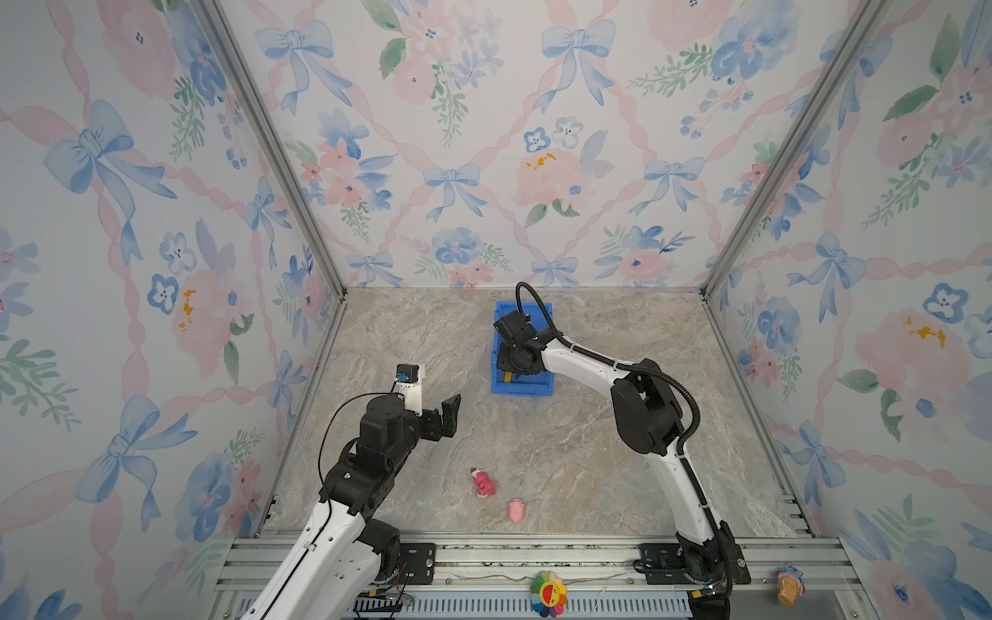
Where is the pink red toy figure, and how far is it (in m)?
(485, 487), 0.819 m
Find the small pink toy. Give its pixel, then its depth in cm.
(516, 509), 80.5 cm
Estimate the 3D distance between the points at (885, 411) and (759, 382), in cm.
34.5
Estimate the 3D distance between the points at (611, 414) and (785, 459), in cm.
42.7
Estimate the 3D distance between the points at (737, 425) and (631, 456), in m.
0.29
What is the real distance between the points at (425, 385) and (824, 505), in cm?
93.8
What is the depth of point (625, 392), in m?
0.58
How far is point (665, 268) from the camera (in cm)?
120.1
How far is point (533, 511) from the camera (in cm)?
82.1
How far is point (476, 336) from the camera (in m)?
1.11
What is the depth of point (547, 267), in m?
1.21
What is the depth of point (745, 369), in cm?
109.1
